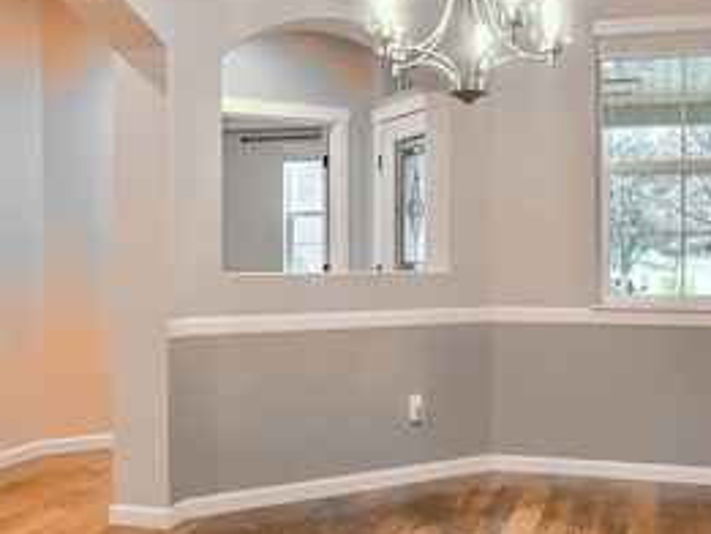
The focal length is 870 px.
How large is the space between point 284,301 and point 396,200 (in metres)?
1.80

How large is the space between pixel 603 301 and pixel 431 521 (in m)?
1.44

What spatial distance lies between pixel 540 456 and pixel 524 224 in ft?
3.91

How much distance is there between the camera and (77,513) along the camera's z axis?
395cm

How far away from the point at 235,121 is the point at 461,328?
263cm

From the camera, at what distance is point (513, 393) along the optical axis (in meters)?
4.47

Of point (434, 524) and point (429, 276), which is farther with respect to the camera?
point (429, 276)

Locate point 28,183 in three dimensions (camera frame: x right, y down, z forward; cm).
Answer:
(-173, -45, 488)

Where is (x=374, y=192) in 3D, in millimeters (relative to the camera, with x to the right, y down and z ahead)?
(147, -506, 5906)

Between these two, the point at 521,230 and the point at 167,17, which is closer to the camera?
the point at 167,17

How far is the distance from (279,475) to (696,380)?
204 centimetres

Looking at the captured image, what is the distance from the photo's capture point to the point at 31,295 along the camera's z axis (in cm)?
492

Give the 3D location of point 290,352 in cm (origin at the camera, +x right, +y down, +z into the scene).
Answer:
(-28, 39, 405)

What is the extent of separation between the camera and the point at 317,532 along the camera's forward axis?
3.60 m

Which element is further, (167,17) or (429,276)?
(429,276)

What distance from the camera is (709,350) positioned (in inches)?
162

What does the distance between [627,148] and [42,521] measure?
320cm

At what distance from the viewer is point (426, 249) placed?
458 centimetres

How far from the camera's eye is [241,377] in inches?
155

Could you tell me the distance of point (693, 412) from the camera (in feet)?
13.6

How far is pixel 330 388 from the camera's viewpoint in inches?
163
